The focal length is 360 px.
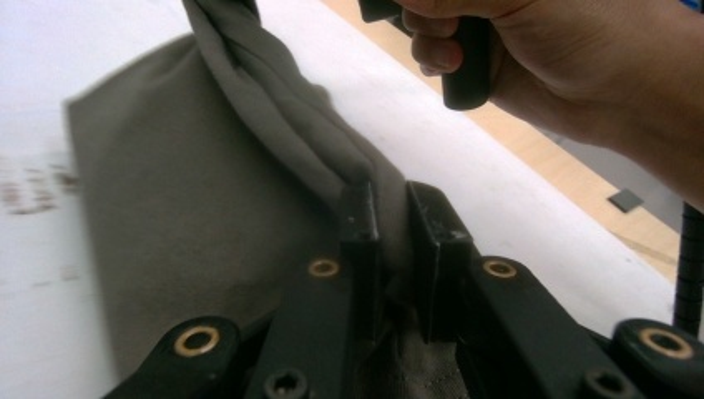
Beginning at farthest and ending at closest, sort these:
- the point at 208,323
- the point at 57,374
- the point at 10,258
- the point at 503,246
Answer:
the point at 503,246 → the point at 10,258 → the point at 57,374 → the point at 208,323

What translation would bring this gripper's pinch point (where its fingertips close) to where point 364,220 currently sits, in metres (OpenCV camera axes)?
(-0.007, -0.003, -0.032)

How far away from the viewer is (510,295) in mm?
66

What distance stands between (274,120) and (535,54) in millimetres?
109

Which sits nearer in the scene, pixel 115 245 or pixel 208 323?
pixel 208 323

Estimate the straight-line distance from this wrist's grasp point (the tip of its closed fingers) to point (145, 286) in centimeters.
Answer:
8.3

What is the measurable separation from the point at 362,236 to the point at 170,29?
1.065 ft

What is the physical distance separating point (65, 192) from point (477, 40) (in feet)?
0.701

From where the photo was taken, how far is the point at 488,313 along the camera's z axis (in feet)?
0.210

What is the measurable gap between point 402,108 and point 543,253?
16.6 cm

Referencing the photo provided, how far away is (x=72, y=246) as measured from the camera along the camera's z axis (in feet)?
0.512

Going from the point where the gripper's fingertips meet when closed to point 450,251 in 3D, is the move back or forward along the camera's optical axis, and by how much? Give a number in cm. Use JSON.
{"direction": "back", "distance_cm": 3.7}

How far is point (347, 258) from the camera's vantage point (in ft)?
0.248

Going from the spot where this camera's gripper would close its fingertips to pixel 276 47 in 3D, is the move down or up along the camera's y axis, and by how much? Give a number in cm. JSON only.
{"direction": "up", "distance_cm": 7.8}

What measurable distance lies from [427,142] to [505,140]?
0.106 m

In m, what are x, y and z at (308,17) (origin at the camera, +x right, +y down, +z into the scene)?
(-0.052, -0.212, 0.417)

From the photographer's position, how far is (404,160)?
26.8 centimetres

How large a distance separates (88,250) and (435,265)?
156 mm

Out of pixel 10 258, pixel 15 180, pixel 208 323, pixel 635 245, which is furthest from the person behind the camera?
pixel 635 245

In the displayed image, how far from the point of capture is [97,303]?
0.470ft

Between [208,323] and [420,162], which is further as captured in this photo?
[420,162]

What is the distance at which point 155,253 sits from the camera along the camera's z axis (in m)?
0.128

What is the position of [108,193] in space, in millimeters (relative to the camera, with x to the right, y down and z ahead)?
(-98, -3, 144)

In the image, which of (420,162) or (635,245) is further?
(635,245)

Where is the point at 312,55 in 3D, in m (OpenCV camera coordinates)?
(-0.039, -0.140, 0.349)

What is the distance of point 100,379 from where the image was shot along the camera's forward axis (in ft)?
0.397

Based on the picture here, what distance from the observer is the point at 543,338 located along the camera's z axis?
0.182 feet
